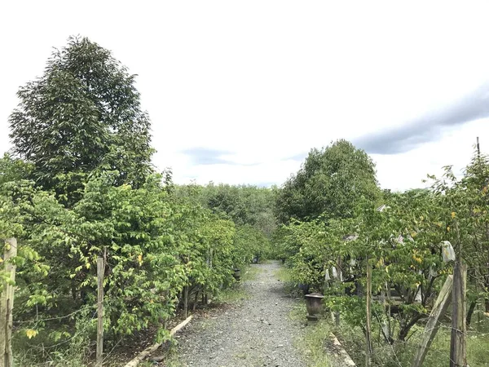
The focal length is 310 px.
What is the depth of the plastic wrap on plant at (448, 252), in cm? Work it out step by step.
Edge pixels: (446, 240), (449, 261)
Actual size ≈ 21.4 cm
Size in pixels = √((449 − 446)² + (261 − 240)²) = 21 px
Distance = focal length × actual size ÷ size in pixels = 310 × 21.4 ÷ 21 = 315.9 cm
